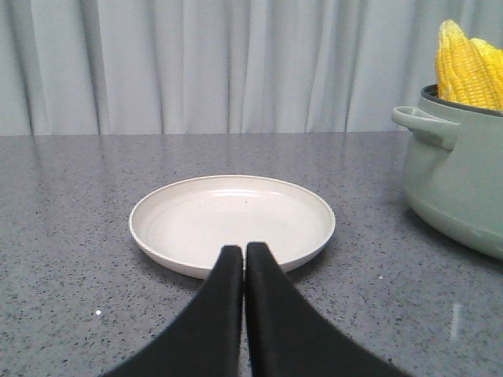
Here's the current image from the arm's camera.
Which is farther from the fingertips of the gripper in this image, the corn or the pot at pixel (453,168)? The corn
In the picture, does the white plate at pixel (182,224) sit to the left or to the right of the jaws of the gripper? Left
